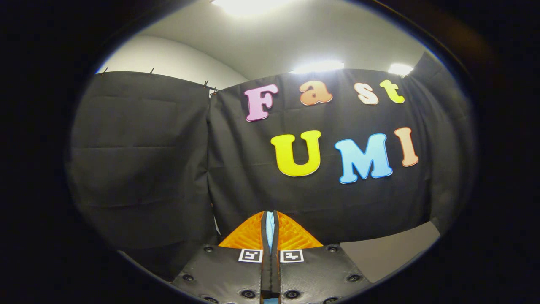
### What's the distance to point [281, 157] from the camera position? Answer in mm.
875 millimetres

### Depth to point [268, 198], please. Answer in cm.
84.9 centimetres

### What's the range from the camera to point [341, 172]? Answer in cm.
75.6 centimetres

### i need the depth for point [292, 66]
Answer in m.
1.580 metres

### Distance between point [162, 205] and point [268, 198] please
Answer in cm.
66.4 centimetres

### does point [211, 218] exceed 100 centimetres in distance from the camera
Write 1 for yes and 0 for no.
0

